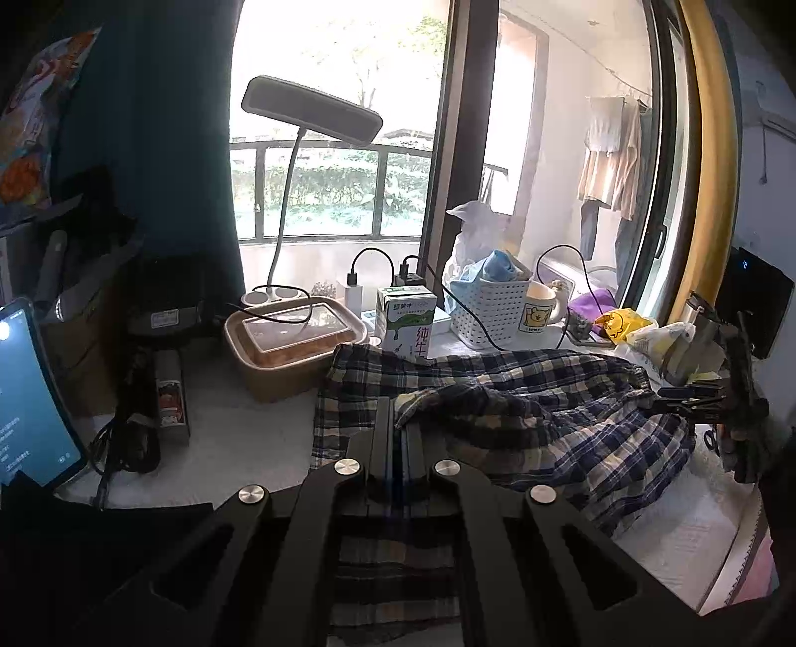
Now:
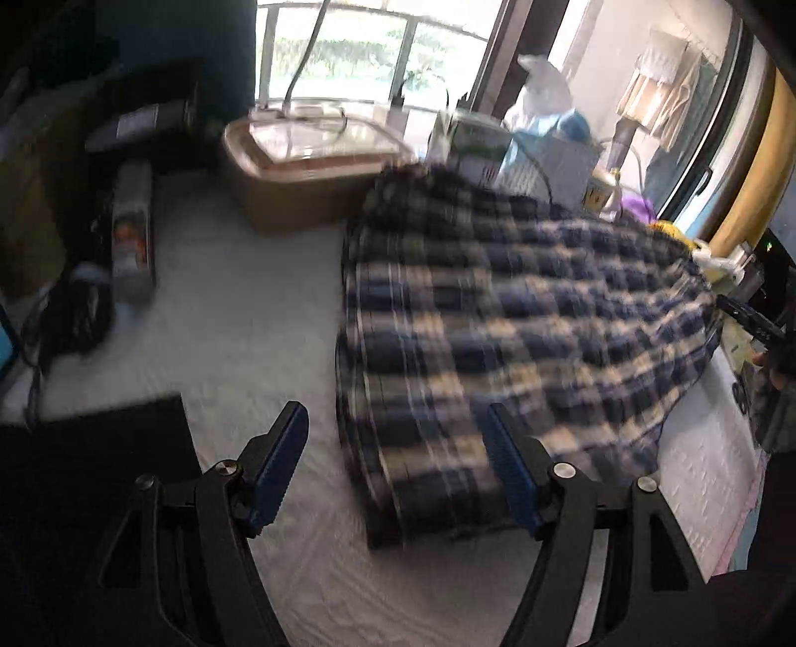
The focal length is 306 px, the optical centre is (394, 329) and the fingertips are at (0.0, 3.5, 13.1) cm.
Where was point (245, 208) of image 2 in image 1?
[246, 379]
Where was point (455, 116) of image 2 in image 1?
[387, 295]
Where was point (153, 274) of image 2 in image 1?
[188, 427]
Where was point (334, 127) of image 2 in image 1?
[303, 313]
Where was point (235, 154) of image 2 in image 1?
[234, 344]
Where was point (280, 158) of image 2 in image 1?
[265, 349]
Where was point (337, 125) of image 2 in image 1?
[305, 311]
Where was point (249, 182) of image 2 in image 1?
[246, 369]
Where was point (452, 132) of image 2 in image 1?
[386, 310]
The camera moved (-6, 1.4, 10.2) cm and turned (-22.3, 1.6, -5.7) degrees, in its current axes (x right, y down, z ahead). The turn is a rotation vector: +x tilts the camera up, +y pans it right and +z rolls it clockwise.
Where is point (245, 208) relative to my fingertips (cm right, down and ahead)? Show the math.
Same point in image 1: (246, 379)
Lens distortion: too large to triangulate
Depth by eye ≈ 21.4 cm
Right of the camera ≈ -12.2 cm
Down from the camera ≈ -9.8 cm
From the fingertips = (right, down, depth) - fingertips = (-12.2, -9.8, 21.4) - (0.0, 3.5, 13.1) = (-12.2, -13.3, 8.3) cm
Between the fingers? no
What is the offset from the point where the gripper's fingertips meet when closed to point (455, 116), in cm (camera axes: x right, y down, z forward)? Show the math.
Same point in image 1: (387, 295)
Lens distortion: too large to triangulate
Depth by eye ≈ 21.4 cm
Right of the camera ≈ 5.3 cm
Down from the camera ≈ -18.5 cm
From the fingertips = (right, down, depth) - fingertips = (5.3, -18.5, 21.4) - (0.0, 3.5, 13.1) = (5.3, -22.0, 8.3) cm
Between the fingers? no
